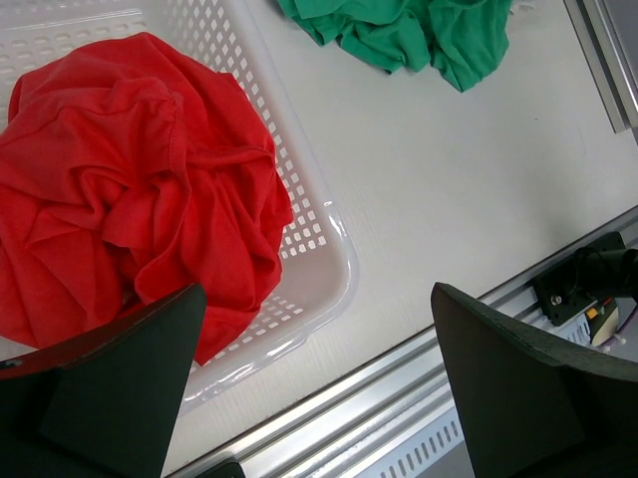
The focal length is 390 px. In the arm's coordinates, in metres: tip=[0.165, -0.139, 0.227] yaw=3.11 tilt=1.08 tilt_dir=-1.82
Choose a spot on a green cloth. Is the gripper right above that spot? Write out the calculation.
Green cloth: at (457, 35)
Going straight down, the gripper lands at: (246, 296)
Offset right in the picture: about 0.250 m
Offset up in the picture: about 0.312 m
Picture right, in the arm's axes = (cos(yaw), sin(yaw)) = (cos(3.11), sin(3.11)) = (-1.000, 0.032)
Picture up, in the arm's axes = (-sin(yaw), cos(yaw)) = (-0.032, -1.000)
Move = offset right * picture right + offset up * picture up = 0.250 * (-1.000, 0.032) + 0.312 * (-0.032, -1.000) = (-0.260, -0.304) m
New position = tip + move = (0.165, -0.139) + (-0.260, -0.304) = (-0.095, -0.443) m
Length of the move = sqrt((-0.260)^2 + (-0.304)^2) = 0.400 m
Lined up (within 0.02 m)? 0.400 >= 0.02, so no
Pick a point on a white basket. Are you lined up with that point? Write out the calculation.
White basket: at (211, 30)
Going straight down, the gripper lands at: (246, 296)
Offset right in the picture: about -0.033 m
Offset up in the picture: about 0.207 m
Picture right, in the arm's axes = (cos(yaw), sin(yaw)) = (cos(3.11), sin(3.11)) = (-1.000, 0.032)
Picture up, in the arm's axes = (-sin(yaw), cos(yaw)) = (-0.032, -1.000)
Move = offset right * picture right + offset up * picture up = -0.033 * (-1.000, 0.032) + 0.207 * (-0.032, -1.000) = (0.026, -0.208) m
New position = tip + move = (0.165, -0.139) + (0.026, -0.208) = (0.191, -0.347) m
Length of the move = sqrt(0.026^2 + (-0.208)^2) = 0.210 m
Lined up (within 0.02 m)? 0.210 >= 0.02, so no
